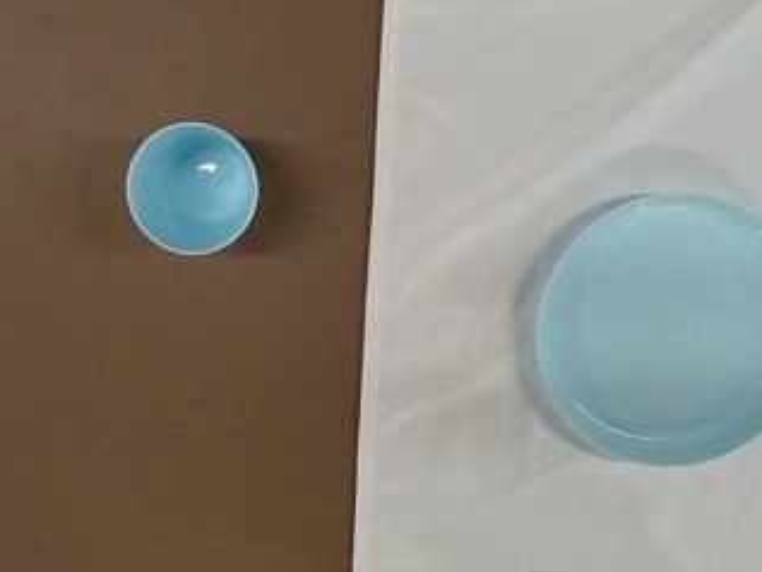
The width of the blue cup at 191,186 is 9cm.
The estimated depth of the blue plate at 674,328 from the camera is 63cm.
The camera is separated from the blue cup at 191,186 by 62cm.
